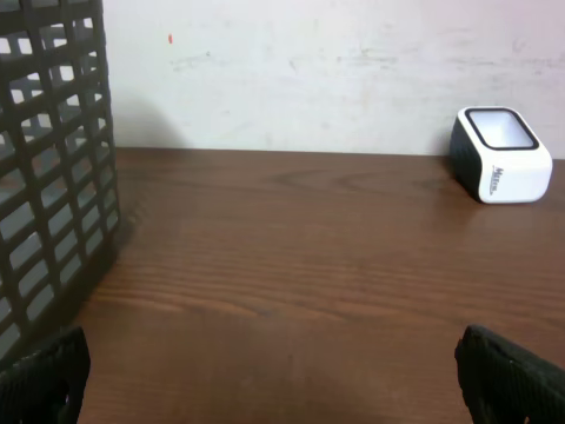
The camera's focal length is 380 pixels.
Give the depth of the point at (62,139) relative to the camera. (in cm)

26.1 centimetres.

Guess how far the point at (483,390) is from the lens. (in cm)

8.3 centimetres.

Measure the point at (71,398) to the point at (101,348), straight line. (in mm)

232 millimetres.

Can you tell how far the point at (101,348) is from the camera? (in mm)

294 millimetres.

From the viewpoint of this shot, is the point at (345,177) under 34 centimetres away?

Nope.

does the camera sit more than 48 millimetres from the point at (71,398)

Yep.

